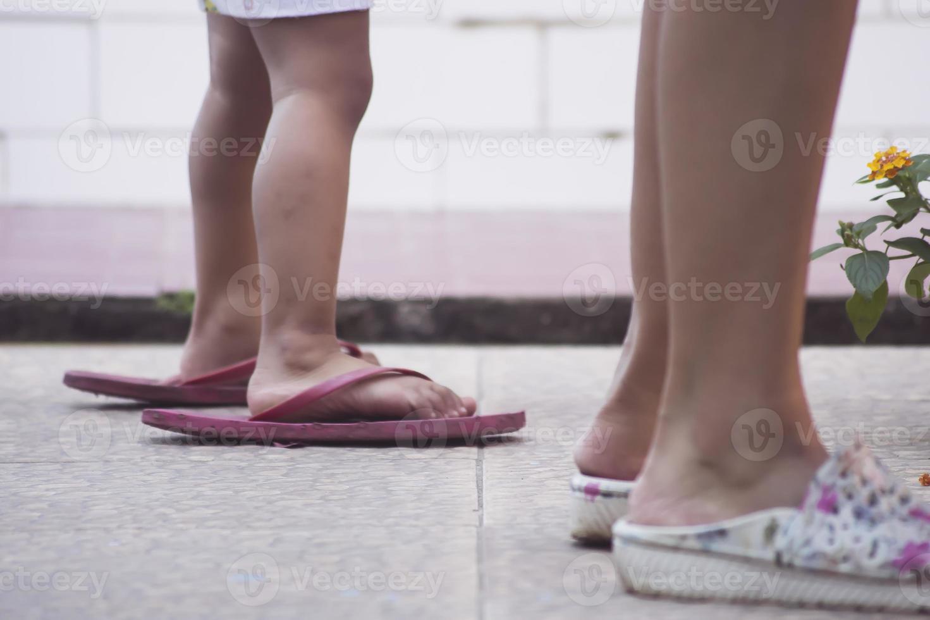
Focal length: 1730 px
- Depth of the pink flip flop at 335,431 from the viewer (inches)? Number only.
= 49.9
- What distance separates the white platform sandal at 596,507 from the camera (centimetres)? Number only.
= 98.1
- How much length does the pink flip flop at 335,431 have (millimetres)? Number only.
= 281
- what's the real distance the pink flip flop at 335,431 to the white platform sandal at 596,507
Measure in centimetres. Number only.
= 33.5
